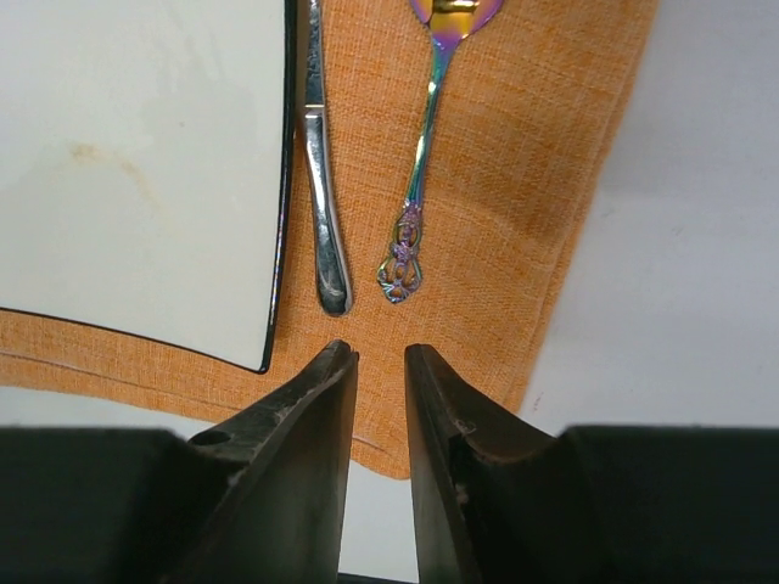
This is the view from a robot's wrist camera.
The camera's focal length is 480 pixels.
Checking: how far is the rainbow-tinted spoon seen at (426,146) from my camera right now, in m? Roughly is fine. About 0.19 metres
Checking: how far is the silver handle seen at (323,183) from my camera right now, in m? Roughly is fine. About 0.20 metres
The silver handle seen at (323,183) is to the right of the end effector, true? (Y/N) N
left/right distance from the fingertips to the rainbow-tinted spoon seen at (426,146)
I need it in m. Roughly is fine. Right: 0.02 metres
